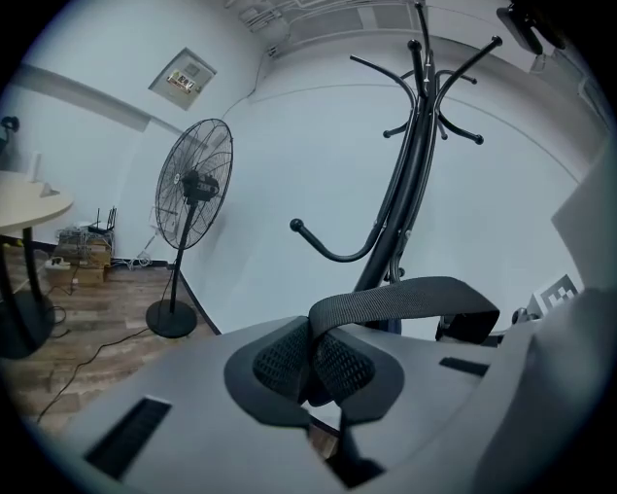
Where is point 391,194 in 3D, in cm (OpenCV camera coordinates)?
(12.2, -7.8, 19.4)

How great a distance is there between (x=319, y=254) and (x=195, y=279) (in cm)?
136.3

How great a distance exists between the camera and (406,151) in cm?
18.5

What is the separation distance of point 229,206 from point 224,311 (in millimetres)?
858

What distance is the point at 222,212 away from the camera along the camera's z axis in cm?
115.7

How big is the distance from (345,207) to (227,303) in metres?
1.075

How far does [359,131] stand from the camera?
0.725 m

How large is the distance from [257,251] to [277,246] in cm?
15.7

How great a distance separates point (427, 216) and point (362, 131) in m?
0.613

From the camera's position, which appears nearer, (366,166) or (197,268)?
(366,166)

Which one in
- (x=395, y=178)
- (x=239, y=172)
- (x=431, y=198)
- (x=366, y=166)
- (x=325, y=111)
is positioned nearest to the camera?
(x=395, y=178)

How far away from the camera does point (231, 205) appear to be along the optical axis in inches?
43.40

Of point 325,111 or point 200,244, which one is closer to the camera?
point 325,111

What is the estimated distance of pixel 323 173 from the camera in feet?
2.559

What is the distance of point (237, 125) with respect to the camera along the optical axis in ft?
4.427

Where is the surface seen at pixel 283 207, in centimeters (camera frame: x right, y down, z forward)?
(-15.2, -23.7, 86.2)

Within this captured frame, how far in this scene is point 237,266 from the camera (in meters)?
0.987

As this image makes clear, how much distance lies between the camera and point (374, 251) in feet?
0.657

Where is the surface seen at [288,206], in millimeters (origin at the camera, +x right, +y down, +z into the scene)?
(-120, -238, 846)

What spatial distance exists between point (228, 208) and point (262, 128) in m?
0.815

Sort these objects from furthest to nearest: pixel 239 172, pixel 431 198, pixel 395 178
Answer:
pixel 239 172
pixel 431 198
pixel 395 178

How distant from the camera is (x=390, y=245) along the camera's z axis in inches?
7.37

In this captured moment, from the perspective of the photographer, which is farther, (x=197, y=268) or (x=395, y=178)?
(x=197, y=268)
